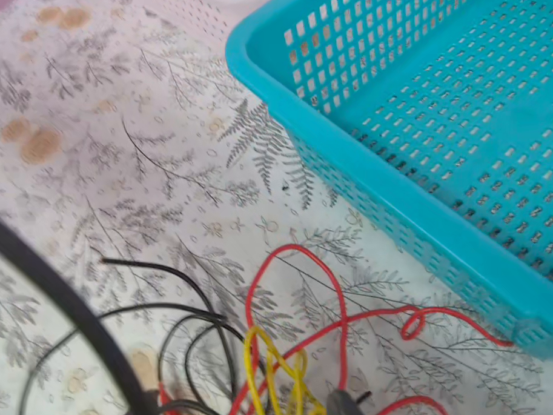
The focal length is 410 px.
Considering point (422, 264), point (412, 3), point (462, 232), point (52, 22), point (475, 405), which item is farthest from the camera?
point (52, 22)

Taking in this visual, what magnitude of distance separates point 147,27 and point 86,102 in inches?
4.38

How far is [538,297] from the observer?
0.495 ft

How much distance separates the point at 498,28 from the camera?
1.204 ft

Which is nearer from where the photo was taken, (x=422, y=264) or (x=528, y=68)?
(x=422, y=264)

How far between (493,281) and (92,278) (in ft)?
0.810

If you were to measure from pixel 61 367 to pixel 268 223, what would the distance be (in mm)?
162

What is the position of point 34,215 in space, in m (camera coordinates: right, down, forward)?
(-0.198, 0.006, 0.316)

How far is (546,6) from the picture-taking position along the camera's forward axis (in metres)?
0.375

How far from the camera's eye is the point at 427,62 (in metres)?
0.355

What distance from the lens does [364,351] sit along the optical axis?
0.248 meters

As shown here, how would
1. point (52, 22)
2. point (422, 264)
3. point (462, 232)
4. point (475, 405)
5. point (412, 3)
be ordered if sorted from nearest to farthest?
point (462, 232)
point (475, 405)
point (422, 264)
point (412, 3)
point (52, 22)

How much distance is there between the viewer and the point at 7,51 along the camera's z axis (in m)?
0.431

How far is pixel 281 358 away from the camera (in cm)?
24.0

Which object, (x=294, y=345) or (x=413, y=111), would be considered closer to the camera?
(x=294, y=345)

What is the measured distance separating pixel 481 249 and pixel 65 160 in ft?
1.060

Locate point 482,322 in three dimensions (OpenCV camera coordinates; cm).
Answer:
(11.8, 6.1, 25.1)

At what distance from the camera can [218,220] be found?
11.80 inches

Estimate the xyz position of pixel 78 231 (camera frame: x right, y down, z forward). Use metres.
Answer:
(-0.155, 0.017, 0.305)

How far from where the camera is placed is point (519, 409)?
229 millimetres

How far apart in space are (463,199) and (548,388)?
0.110 meters

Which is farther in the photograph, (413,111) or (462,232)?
(413,111)

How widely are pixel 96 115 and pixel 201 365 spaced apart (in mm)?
241
